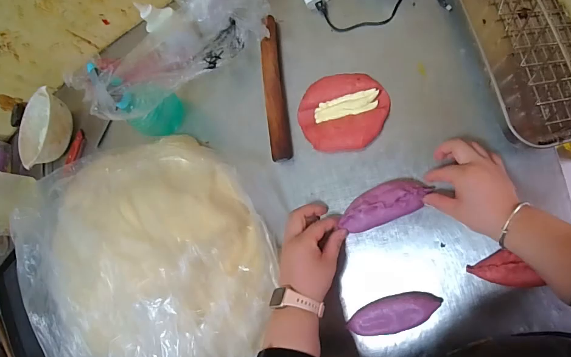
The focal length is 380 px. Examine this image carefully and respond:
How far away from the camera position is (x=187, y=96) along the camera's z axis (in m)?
0.65

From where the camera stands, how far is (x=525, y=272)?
0.36m

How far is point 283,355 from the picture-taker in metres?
0.39

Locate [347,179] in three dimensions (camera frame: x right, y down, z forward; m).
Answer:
(0.086, 0.002, 0.511)

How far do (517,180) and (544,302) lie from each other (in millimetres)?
171

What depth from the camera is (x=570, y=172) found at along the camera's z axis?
3.349 ft

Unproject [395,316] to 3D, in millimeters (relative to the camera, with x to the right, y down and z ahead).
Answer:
(134, 177, 438)

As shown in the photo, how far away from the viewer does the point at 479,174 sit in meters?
0.36

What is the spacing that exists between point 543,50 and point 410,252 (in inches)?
13.37

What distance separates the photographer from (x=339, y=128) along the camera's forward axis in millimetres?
507

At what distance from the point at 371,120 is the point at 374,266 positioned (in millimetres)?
197

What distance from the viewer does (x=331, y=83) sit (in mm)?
524

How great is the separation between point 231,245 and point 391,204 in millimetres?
231

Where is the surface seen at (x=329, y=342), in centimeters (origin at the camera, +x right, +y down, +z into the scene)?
(6.8, 29.7, 63.5)

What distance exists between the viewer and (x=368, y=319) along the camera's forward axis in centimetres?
45.4

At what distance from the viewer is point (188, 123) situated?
63.7 cm
